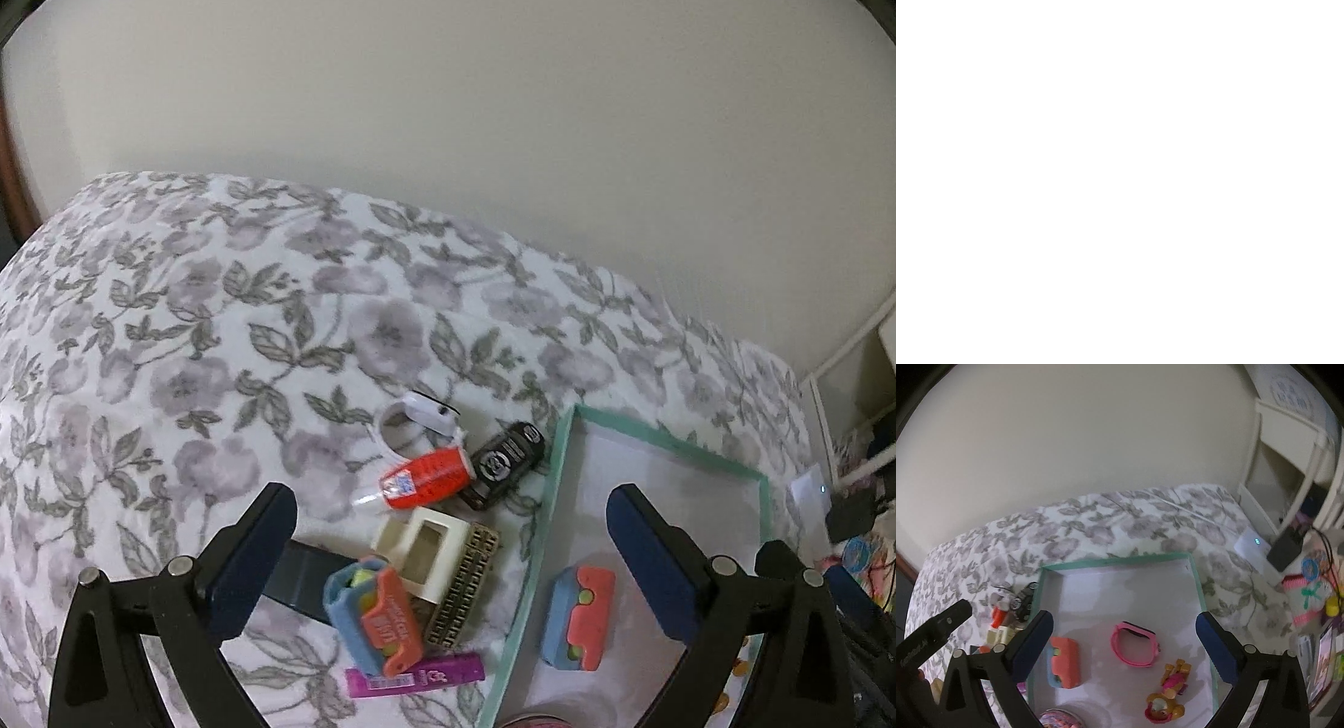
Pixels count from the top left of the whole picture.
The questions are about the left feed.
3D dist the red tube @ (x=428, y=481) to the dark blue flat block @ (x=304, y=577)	9 cm
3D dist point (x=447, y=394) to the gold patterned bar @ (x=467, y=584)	14 cm
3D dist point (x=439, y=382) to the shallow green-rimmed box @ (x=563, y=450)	10 cm
